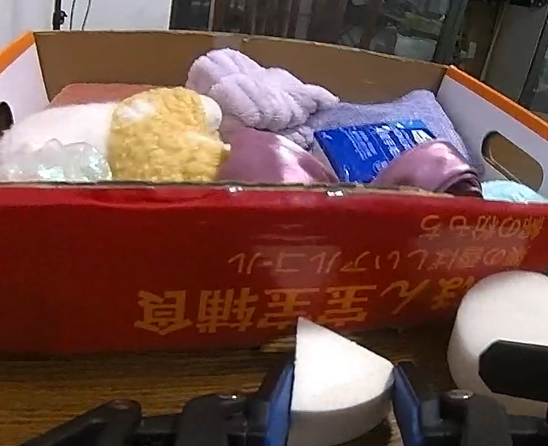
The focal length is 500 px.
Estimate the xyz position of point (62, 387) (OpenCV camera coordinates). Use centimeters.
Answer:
(-7.5, 5.5, 15.5)

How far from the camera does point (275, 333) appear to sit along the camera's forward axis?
0.594 feet

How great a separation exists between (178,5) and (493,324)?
188.4 cm

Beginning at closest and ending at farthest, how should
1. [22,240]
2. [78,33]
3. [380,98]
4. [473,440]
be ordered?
[473,440] → [22,240] → [78,33] → [380,98]

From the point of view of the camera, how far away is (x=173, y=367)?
0.563 ft

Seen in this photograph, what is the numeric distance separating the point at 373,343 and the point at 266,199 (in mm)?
83

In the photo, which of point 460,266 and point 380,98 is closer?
point 460,266

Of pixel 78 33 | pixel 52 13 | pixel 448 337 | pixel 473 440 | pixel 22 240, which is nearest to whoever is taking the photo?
pixel 473 440

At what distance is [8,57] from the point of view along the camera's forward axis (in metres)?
0.25

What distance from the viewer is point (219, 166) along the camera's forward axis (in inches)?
7.90

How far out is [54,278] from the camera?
14.1cm

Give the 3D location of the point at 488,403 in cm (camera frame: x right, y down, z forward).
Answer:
(4.5, 3.9, 9.4)

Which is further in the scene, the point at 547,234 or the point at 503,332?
the point at 547,234

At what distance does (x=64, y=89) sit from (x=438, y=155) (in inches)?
9.95

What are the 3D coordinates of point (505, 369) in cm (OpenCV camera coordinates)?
(7.5, 4.8, 14.6)

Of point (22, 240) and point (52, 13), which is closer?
point (22, 240)

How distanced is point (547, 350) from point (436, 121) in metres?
0.24

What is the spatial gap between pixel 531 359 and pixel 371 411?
0.05m

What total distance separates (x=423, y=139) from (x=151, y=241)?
204 mm

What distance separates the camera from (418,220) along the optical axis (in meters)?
0.16

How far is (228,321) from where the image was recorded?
0.17 metres

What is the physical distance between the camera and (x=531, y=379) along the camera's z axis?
138 millimetres

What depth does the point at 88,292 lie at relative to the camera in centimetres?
14.8
